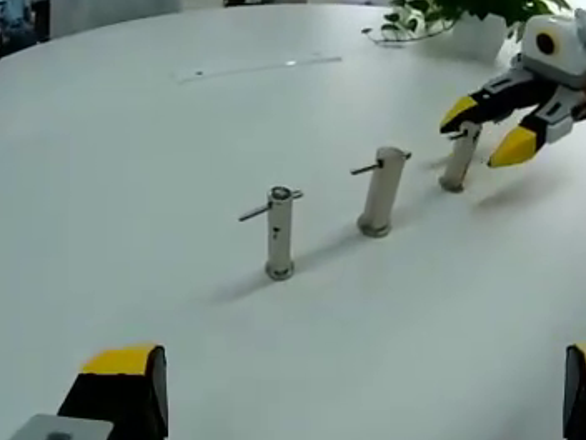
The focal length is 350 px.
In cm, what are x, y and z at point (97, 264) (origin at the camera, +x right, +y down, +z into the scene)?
(-14.1, 3.3, 22.4)

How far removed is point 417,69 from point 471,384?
1.875ft

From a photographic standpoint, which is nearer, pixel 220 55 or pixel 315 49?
pixel 220 55

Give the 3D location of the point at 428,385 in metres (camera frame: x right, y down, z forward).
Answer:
(0.071, 0.094, 0.171)

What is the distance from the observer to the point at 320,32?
2.396ft

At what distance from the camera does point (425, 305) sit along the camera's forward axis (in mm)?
212

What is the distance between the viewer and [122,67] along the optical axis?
51.4 centimetres

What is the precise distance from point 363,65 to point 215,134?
337 mm

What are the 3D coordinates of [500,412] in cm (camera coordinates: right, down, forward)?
(11.0, 11.3, 15.3)

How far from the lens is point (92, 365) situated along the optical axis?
90 millimetres

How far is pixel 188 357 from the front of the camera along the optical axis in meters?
0.182

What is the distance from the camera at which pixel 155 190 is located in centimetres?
28.5

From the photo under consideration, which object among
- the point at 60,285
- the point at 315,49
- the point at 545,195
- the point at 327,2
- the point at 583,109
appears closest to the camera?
the point at 60,285

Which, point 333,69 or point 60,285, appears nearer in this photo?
point 60,285

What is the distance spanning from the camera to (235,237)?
25.1 cm

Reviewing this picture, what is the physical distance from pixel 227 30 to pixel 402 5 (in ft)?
1.396

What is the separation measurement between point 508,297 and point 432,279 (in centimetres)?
6.0

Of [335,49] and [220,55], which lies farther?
[335,49]

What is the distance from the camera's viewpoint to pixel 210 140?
0.346 m

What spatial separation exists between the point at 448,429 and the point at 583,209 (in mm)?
306

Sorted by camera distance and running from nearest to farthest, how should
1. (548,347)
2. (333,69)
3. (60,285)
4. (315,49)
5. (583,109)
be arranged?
1. (548,347)
2. (60,285)
3. (583,109)
4. (333,69)
5. (315,49)

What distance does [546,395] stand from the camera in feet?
0.510

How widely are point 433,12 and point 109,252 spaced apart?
0.780 metres
